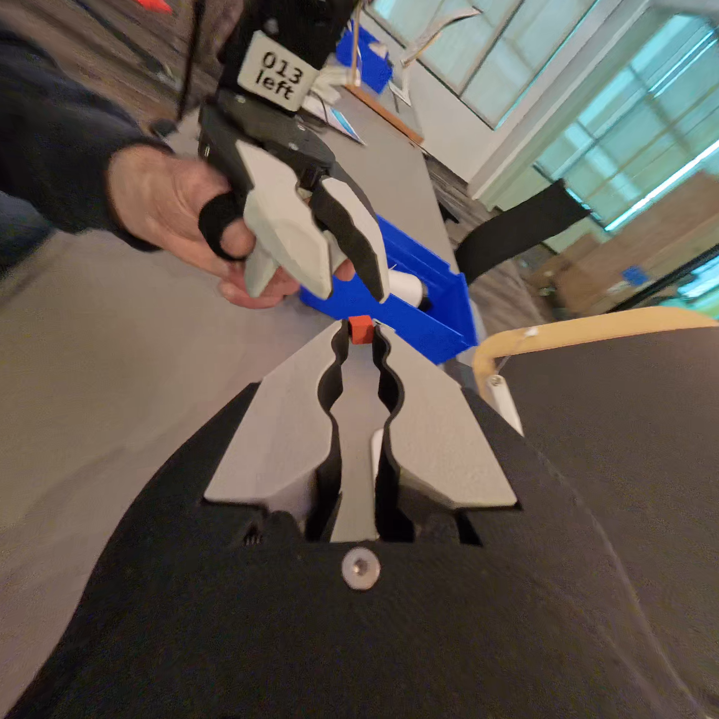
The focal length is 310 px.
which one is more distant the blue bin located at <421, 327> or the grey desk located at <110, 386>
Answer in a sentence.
The blue bin is further.
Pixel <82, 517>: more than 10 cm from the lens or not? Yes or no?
yes
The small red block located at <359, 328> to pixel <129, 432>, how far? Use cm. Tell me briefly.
Around 25.9 cm, point to point.
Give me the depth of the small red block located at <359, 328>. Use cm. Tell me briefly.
Somewhere near 13.8 cm.
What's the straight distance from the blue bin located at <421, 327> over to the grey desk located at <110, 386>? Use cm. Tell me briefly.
Just about 38.6 cm.
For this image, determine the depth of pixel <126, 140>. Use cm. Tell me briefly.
Approximately 21.1 cm.
